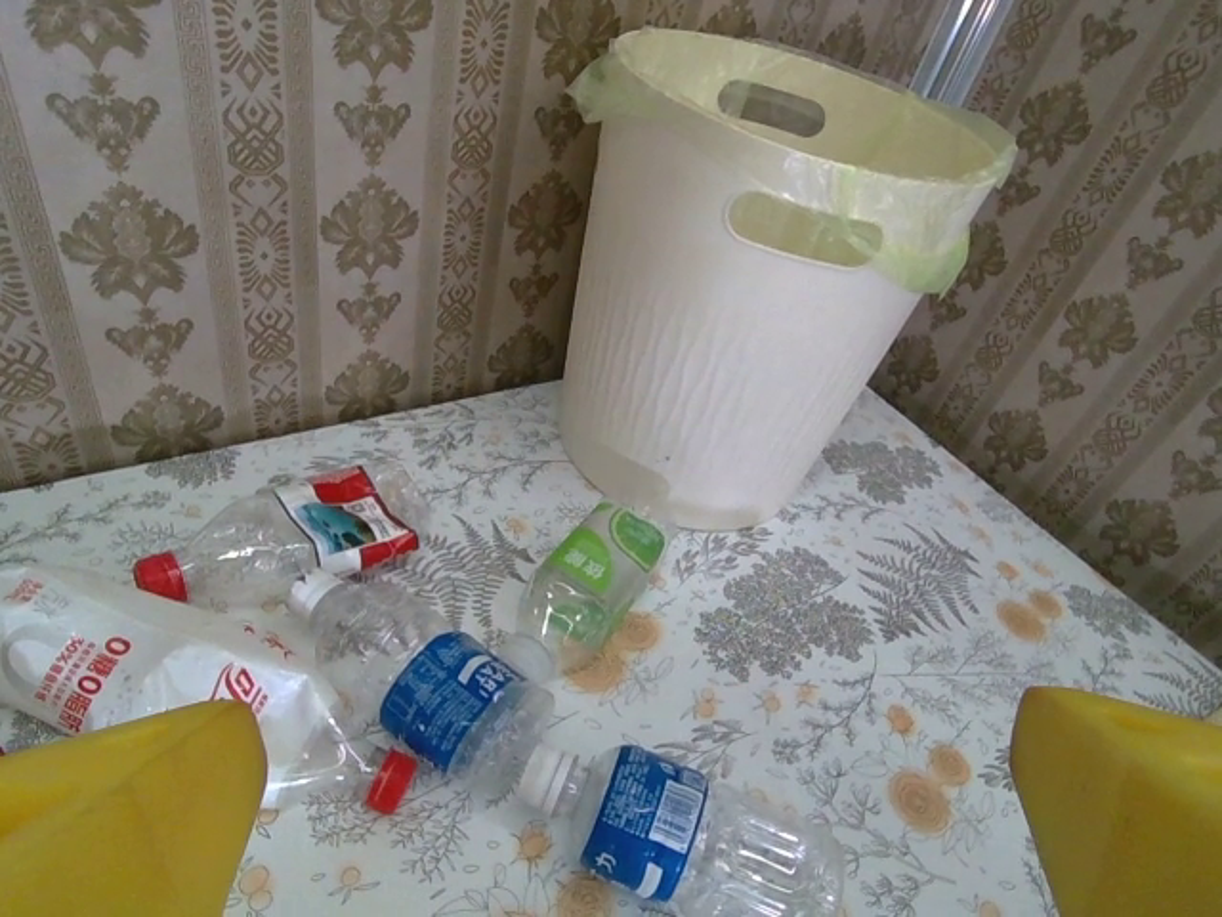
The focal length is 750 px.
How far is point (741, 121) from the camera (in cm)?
60.4
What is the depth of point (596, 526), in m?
0.49
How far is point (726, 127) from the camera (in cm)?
38.4
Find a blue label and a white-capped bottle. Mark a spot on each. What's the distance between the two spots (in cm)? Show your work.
Blue label: at (638, 845), depth ≈ 34.4 cm
White-capped bottle: at (587, 583), depth ≈ 45.4 cm
Offset across the image ≈ 10.8 cm
Depth offset = 45.4 - 34.4 = 11.0 cm
Straight-line distance = sqrt(offset across the image^2 + depth offset^2) = sqrt(10.8^2 + 11.0^2) = 15.4 cm
